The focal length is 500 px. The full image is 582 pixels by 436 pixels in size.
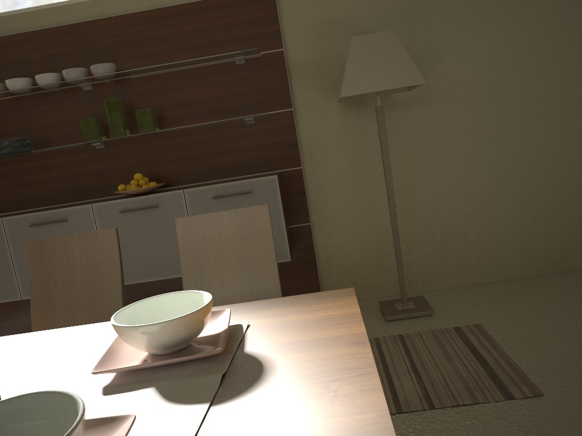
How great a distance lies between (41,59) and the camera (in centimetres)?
349

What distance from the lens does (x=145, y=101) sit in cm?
351

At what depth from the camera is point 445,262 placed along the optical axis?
364 cm

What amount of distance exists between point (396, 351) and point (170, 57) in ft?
7.92

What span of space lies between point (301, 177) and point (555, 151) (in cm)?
176

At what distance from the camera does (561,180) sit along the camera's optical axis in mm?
3523

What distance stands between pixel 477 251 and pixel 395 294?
66 cm

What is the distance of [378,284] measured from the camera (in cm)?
369

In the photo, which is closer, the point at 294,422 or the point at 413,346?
the point at 294,422

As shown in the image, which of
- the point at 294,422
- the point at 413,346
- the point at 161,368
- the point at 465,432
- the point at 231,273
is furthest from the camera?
the point at 413,346

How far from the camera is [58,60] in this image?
3.49 metres

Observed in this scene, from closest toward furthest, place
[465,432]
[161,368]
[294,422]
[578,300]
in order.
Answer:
1. [294,422]
2. [161,368]
3. [465,432]
4. [578,300]

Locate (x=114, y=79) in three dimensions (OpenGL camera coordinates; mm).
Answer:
(-1209, 948, -3453)

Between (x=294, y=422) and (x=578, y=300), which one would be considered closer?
(x=294, y=422)

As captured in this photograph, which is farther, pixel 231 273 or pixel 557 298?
pixel 557 298

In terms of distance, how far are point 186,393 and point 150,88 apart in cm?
292

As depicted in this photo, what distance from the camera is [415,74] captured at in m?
2.93

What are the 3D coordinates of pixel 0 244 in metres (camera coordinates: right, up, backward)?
(-1.94, -0.18, -3.36)

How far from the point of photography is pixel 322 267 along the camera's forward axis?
3686 mm

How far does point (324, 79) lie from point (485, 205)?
56.7 inches

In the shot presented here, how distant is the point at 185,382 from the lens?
1.00 m

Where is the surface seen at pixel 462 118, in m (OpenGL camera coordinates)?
(1.19, 0.69, -3.48)

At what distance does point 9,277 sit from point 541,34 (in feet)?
12.9
